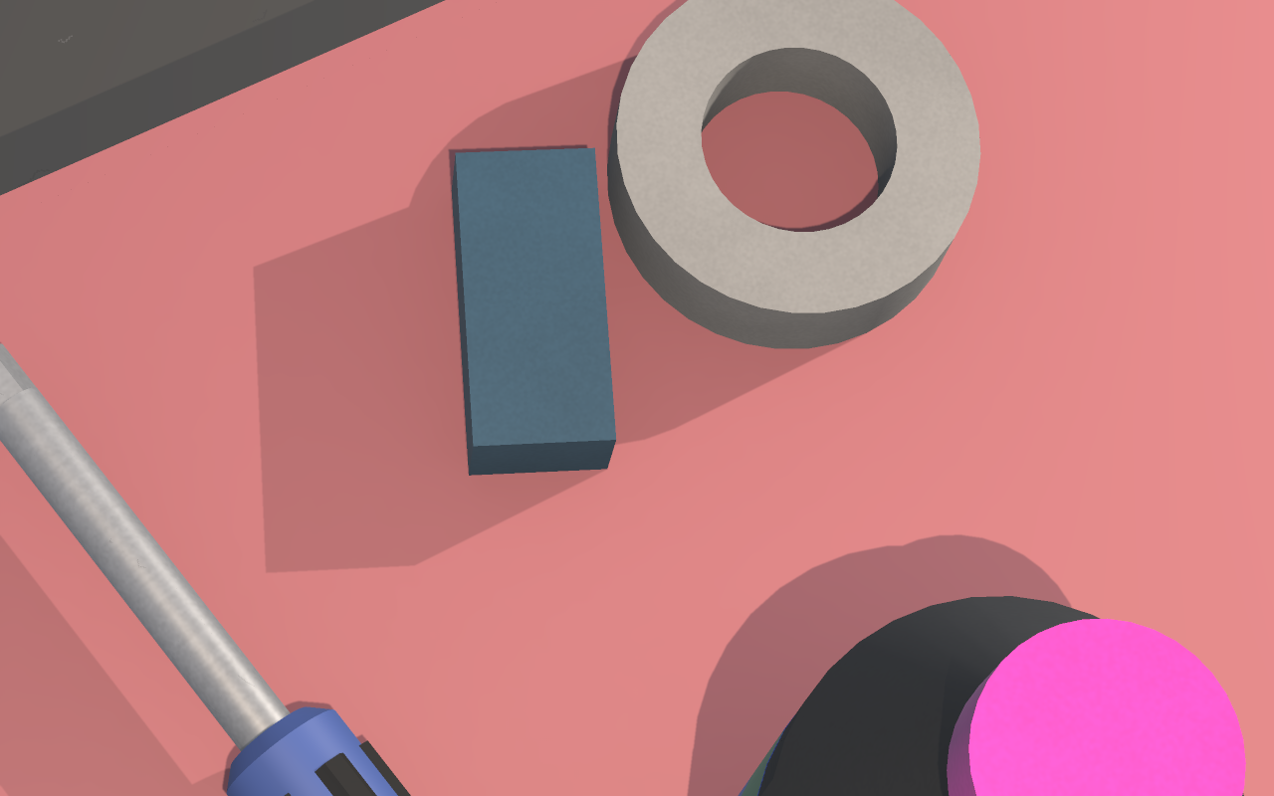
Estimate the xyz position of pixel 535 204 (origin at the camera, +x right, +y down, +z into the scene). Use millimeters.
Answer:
(-16, -31, 523)

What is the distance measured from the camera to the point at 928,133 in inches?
20.90

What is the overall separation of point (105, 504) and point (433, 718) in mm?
61

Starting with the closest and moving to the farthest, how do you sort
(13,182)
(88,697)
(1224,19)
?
(88,697) → (1224,19) → (13,182)

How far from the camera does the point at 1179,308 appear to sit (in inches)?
21.52

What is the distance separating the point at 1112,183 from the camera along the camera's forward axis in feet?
1.81

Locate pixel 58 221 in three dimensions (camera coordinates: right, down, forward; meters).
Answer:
(-0.094, -0.029, 0.533)

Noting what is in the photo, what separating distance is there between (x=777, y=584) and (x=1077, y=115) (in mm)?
98

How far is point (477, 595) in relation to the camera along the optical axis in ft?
1.71

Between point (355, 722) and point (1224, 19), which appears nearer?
point (355, 722)

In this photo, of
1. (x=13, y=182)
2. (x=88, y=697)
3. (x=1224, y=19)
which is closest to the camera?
(x=88, y=697)

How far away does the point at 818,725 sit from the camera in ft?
1.29

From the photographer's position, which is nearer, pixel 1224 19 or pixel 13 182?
pixel 1224 19

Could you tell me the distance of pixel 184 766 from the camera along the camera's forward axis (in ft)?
1.67

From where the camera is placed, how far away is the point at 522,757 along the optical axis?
20.26 inches

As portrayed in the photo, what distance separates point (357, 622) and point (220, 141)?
0.08m

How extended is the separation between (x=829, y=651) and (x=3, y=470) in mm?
135

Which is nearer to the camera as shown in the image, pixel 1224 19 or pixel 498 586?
pixel 498 586

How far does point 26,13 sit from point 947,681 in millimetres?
536

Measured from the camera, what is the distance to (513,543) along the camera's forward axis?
1.721 feet

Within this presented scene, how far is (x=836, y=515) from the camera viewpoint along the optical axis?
0.53 meters

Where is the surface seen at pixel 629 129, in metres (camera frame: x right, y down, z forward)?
(-0.001, -0.043, 0.526)

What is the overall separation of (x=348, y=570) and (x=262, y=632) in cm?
1.7
